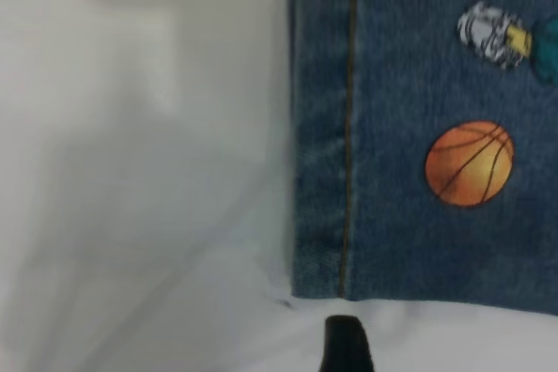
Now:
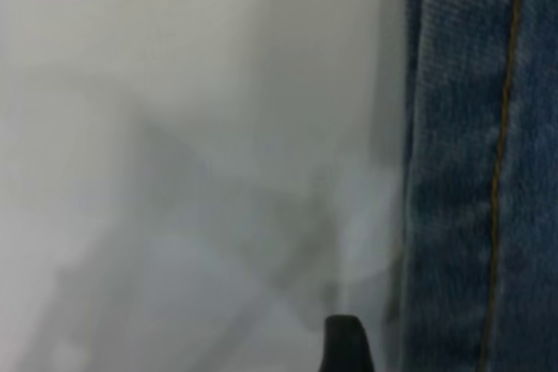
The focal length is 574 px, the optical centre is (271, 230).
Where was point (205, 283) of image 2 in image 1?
[153, 208]
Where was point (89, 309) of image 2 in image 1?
[64, 226]
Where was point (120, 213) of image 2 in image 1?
[92, 150]
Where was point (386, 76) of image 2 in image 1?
[280, 58]
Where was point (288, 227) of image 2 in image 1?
[215, 166]
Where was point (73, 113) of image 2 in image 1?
[62, 73]
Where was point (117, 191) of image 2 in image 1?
[90, 133]
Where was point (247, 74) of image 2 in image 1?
[185, 51]
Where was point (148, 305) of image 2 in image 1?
[110, 225]
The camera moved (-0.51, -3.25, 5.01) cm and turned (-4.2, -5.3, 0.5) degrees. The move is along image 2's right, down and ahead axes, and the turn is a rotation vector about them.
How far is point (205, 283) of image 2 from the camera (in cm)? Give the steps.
Match in image 1: (153, 208)
Lens distortion: small
Corrected for the turn = (153, 208) rotated by (4.2, 5.3, -0.5) degrees = (207, 167)
Shift in y = 167 - 283 = -116 px
Pixels from centre = 167 - 230 = -63 px
Depth = (focal length · move down - pixels from centre · move ahead) / shift = (574 · (-3.25) - (-63) · 5.01) / (-116) = (-1865.5 - (-315.63)) / (-116) = -1549.87 / (-116) = 13.4 cm
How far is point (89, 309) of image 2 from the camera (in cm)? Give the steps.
Match in image 1: (64, 226)
Lens distortion: small
Corrected for the turn = (64, 226) rotated by (4.2, 5.3, -0.5) degrees = (122, 186)
Shift in y = 186 - 309 = -123 px
Pixels from centre = 186 - 230 = -44 px
Depth = (focal length · move down - pixels from centre · move ahead) / shift = (574 · (-3.25) - (-44) · 5.01) / (-123) = (-1865.5 - (-220.44)) / (-123) = -1645.06 / (-123) = 13.4 cm
